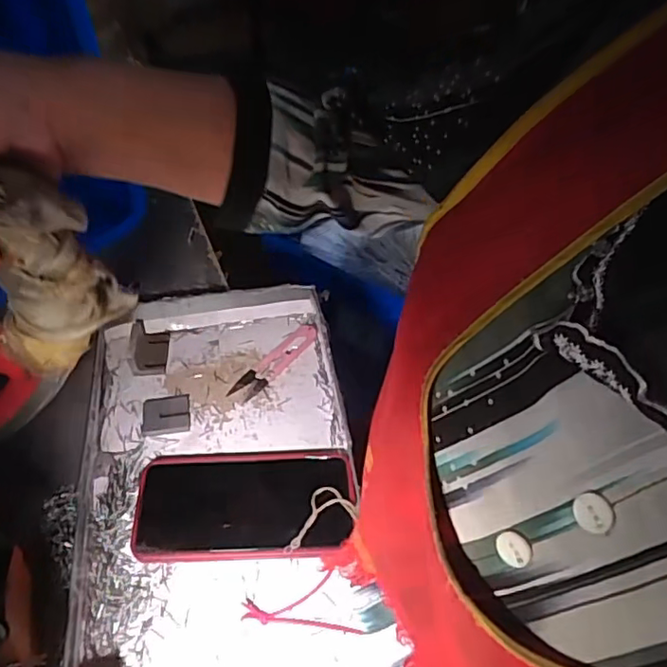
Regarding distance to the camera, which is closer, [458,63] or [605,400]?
[605,400]

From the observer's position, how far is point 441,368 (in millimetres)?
245

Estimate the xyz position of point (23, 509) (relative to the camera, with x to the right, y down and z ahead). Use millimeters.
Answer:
(-239, 135, 438)

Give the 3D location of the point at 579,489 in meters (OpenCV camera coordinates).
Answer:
(0.083, 0.053, 0.207)

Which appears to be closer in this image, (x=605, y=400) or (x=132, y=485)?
(x=605, y=400)

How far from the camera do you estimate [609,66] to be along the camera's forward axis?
8.58 inches

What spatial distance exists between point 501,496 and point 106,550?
0.309 metres

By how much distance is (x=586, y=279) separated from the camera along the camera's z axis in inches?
8.09

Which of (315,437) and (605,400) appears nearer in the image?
(605,400)

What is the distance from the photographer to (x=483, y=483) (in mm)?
235

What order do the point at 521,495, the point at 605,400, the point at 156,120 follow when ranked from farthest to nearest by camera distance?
the point at 156,120 > the point at 521,495 > the point at 605,400

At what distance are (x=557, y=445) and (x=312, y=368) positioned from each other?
0.331m

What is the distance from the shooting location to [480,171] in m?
0.261

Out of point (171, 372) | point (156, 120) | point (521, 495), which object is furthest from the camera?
point (171, 372)

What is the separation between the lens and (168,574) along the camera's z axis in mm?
410

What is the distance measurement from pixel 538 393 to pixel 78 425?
15.18 inches

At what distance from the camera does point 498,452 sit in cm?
23.2

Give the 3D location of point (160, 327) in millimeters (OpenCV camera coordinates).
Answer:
(-166, -6, 550)

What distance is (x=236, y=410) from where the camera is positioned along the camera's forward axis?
0.496 meters

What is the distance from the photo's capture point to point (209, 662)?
38.0cm

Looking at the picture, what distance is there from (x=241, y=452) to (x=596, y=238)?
0.339m

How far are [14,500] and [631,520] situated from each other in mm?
423

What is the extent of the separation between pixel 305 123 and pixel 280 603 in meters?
0.313
